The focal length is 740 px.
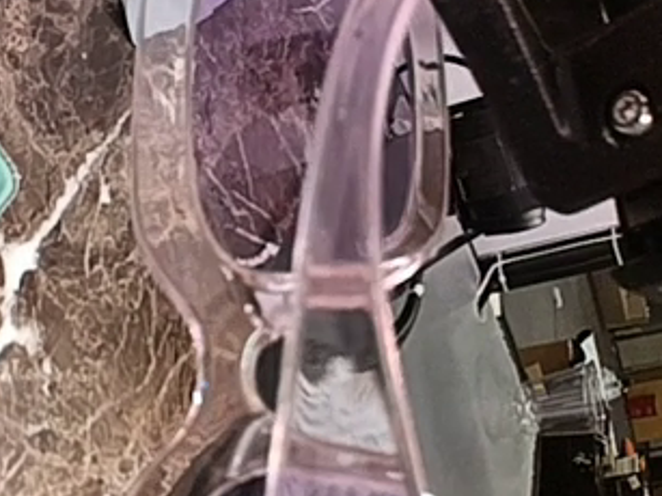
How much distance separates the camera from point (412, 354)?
55.4 centimetres

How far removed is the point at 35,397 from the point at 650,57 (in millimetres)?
213

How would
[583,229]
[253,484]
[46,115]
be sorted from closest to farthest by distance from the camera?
[253,484], [46,115], [583,229]

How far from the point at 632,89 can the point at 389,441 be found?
2.38 inches

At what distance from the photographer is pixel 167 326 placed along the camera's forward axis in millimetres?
305

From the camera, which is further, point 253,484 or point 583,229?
point 583,229

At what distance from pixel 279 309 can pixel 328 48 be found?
0.125 feet

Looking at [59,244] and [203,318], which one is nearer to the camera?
[203,318]

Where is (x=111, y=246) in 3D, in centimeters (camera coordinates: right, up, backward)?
(-8.7, 0.0, -28.4)

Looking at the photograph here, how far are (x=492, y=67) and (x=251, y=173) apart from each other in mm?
37

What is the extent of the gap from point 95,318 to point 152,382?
38mm

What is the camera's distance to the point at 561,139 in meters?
0.107

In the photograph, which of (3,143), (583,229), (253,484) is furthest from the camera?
(583,229)

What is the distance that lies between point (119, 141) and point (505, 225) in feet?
0.803

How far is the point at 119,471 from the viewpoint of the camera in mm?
260

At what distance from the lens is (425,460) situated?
539 millimetres

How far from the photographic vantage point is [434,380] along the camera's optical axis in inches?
23.33

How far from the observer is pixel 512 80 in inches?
4.03

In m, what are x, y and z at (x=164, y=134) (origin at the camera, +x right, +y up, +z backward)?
(-0.023, 0.016, -0.100)

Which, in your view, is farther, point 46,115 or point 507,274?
point 507,274

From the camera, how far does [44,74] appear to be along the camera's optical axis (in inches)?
10.52

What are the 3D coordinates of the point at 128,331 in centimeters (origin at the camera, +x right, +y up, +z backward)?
(-7.9, -3.3, -28.2)

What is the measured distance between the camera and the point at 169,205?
0.325 ft
